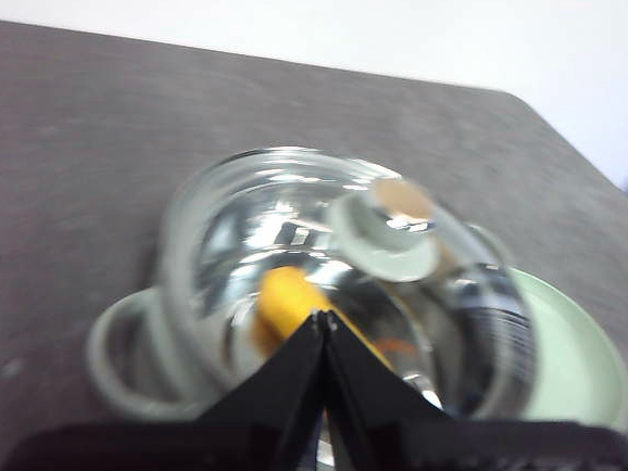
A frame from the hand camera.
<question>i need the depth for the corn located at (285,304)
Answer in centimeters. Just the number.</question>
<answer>29.1</answer>
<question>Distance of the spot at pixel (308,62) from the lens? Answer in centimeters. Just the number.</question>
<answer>84.2</answer>
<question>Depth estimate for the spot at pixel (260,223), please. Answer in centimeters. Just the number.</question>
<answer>36.9</answer>
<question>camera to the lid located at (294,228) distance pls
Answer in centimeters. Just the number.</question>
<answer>38.8</answer>
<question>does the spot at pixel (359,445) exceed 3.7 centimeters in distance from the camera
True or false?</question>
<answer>True</answer>
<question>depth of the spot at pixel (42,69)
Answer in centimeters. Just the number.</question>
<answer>58.0</answer>
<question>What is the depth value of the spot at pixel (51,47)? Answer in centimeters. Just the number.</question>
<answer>61.8</answer>
